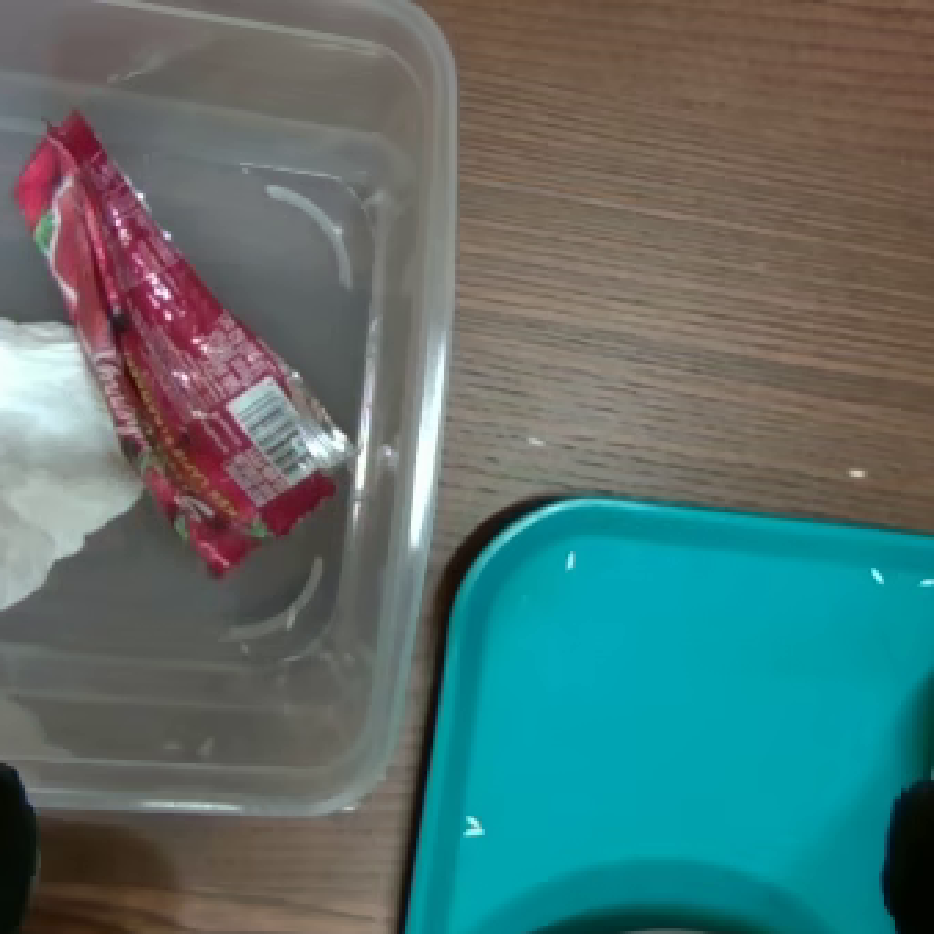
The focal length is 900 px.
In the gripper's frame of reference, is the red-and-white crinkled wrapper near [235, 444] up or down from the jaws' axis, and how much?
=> The gripper's vertical error to the red-and-white crinkled wrapper near [235, 444], expressed in its own frame, is 36 mm down.
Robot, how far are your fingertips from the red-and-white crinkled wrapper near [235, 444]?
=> The separation between the fingertips and the red-and-white crinkled wrapper measures 203 mm.
